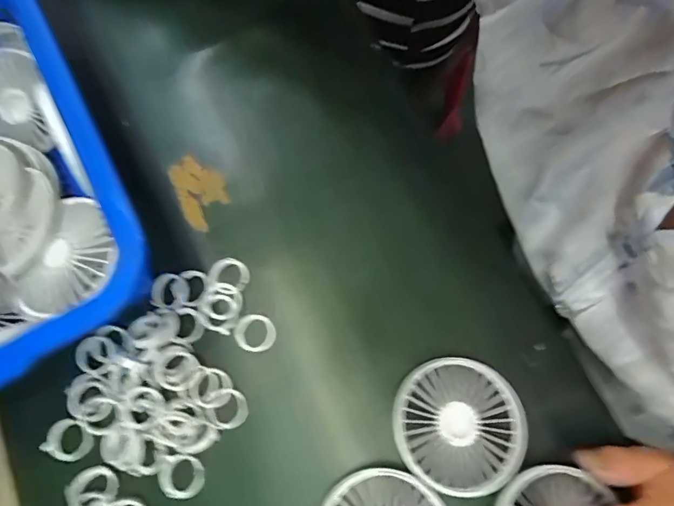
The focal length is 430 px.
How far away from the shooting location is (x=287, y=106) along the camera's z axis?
453mm

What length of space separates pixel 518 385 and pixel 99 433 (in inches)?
11.73

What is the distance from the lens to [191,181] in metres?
0.353

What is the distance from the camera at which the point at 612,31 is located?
0.618ft

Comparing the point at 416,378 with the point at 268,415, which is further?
the point at 268,415

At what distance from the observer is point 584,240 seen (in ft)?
0.852

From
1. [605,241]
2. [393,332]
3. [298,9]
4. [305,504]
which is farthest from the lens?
[393,332]

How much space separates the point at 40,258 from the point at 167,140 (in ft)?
0.612

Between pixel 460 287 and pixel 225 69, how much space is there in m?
0.431

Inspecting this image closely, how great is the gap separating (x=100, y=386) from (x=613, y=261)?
0.350 metres

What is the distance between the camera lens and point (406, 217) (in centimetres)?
60.3

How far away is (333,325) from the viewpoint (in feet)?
2.020

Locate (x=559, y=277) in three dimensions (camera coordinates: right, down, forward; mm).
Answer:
(145, 16, 278)

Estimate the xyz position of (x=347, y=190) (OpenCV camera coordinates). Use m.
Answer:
(0.014, -0.083, 0.567)

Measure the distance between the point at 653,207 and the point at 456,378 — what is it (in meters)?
0.165

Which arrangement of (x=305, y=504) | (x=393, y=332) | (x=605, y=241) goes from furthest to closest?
(x=393, y=332) > (x=305, y=504) > (x=605, y=241)

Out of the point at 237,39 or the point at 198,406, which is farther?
the point at 237,39

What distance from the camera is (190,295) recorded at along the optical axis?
1.063ft

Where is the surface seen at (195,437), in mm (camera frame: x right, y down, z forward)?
(-99, 129, 300)

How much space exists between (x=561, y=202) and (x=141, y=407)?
303 millimetres

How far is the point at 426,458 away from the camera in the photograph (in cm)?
29.0

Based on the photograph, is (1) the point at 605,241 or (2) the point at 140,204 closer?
(1) the point at 605,241

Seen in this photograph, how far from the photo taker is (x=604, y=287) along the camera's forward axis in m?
0.263
